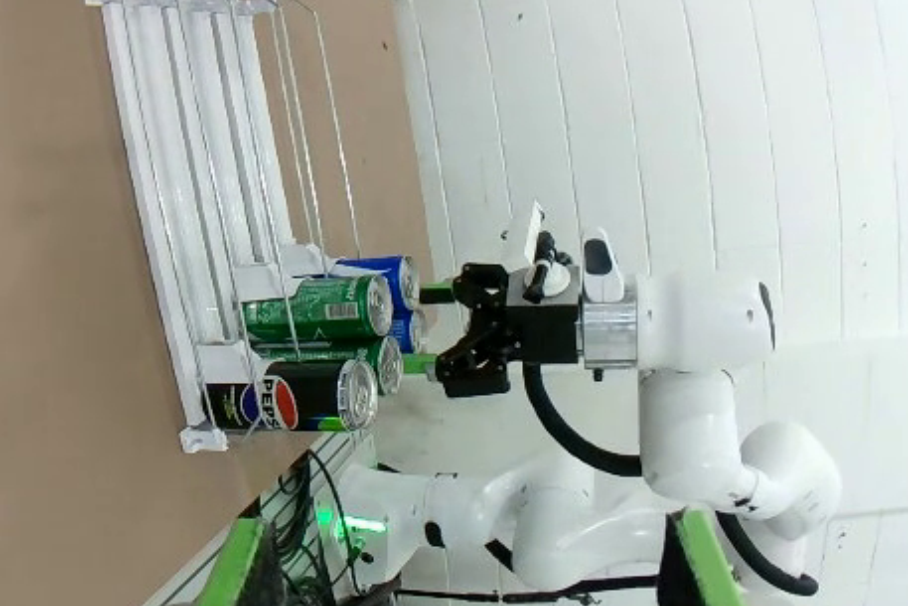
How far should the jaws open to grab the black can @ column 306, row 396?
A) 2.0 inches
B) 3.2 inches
A
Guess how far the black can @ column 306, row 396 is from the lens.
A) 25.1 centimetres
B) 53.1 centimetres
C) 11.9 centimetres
B
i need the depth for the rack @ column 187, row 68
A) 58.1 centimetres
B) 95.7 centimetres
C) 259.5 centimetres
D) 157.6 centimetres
A
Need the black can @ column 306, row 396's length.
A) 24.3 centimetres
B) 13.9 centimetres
B
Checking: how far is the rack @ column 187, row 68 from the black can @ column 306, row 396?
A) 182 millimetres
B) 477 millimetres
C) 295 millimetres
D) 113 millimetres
C
